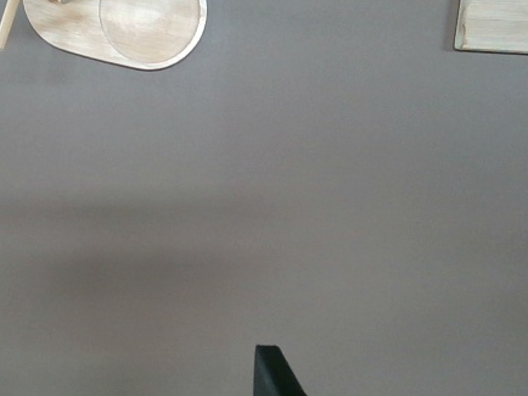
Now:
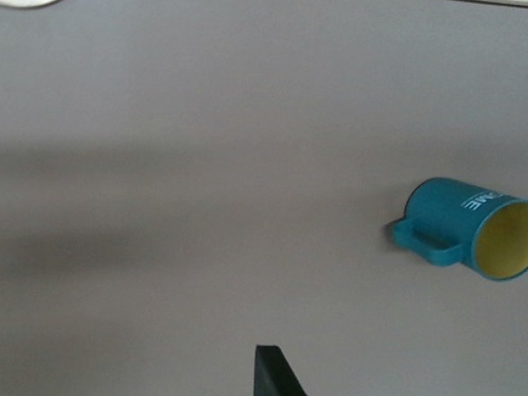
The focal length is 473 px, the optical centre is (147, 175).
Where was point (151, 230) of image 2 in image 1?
[236, 229]
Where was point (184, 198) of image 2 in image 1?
[261, 205]
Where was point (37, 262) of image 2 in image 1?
[152, 249]
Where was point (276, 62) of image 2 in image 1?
[332, 103]
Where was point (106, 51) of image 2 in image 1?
[205, 98]
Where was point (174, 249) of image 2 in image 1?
[254, 244]
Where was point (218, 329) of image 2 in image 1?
[289, 311]
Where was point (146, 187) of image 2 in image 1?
[233, 196]
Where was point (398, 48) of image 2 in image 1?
[433, 90]
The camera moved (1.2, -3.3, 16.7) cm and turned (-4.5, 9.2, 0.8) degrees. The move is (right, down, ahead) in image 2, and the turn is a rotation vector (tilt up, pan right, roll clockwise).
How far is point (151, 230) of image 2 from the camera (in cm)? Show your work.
In image 1: (236, 229)
Lens distortion: small
Without the rotation = (236, 229) rotated by (4.5, -9.2, -0.8) degrees = (159, 190)
Parallax in y = 190 - 230 = -40 px
Pixels from centre = 190 - 175 = 15 px
Depth = (focal length * move down - pixels from centre * move ahead) / parallax = (473 * (-3.3) - 15 * 16.7) / (-40) = (-1560.9 - 250.5) / (-40) = -1811.4 / (-40) = 45.3 cm
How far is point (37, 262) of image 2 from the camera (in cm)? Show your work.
In image 1: (152, 249)
Lens distortion: small
Without the rotation = (152, 249) rotated by (4.5, -9.2, -0.8) degrees = (77, 212)
Parallax in y = 212 - 262 = -50 px
Pixels from centre = 212 - 175 = 37 px
Depth = (focal length * move down - pixels from centre * move ahead) / parallax = (473 * (-3.3) - 37 * 16.7) / (-50) = (-1560.9 - 617.9) / (-50) = -2178.8 / (-50) = 43.6 cm
